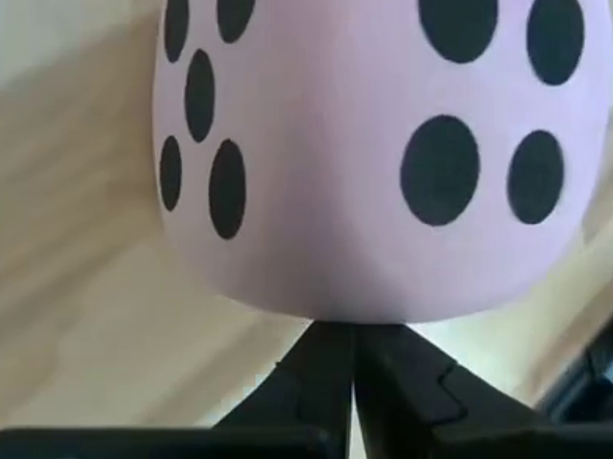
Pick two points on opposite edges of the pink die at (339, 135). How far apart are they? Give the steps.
Physical span ≈ 9.8 cm
Edge pixels: (155, 135), (604, 135)
Span in the image = 604 - 155 = 449 px
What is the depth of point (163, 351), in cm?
14.8
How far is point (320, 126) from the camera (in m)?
0.071
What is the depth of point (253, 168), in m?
0.081
